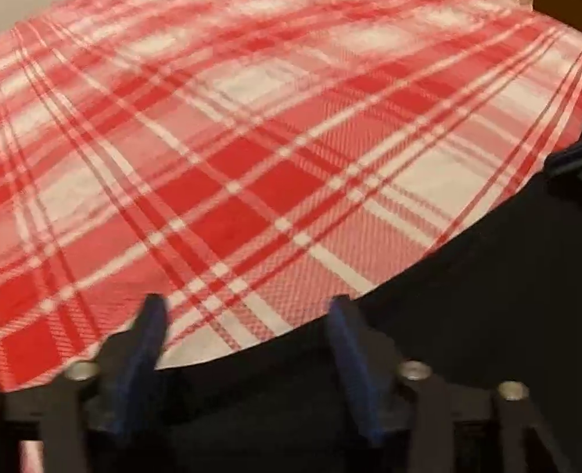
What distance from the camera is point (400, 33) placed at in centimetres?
33.5

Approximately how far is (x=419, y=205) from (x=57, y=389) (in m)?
0.178

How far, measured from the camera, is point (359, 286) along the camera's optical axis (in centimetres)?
15.8

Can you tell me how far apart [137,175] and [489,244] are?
0.211 m

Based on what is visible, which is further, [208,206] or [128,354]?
[208,206]

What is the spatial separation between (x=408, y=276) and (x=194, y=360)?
98 mm

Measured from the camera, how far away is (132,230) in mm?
186

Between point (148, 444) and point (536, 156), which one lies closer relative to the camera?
point (148, 444)

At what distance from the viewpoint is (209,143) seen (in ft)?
0.743

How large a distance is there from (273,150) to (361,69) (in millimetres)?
129

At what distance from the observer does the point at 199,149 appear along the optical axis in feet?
0.735

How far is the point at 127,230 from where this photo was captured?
18.6 centimetres

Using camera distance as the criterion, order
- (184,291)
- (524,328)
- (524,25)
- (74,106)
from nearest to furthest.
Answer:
(524,328)
(184,291)
(74,106)
(524,25)

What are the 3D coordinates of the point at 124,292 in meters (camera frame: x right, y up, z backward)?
(-0.081, -0.029, -0.161)

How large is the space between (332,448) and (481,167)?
0.588 ft

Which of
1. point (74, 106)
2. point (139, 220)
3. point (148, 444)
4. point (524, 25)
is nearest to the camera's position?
point (148, 444)

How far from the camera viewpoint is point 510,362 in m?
0.119

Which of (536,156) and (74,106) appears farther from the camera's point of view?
(74,106)

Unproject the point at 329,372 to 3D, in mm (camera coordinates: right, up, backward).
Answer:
(15, -50, -125)

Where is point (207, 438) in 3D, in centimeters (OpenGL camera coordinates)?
(-2.7, -7.1, -10.7)

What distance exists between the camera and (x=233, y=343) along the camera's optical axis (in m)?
0.145

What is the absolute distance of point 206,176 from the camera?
0.209 meters

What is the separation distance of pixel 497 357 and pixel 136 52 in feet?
1.387
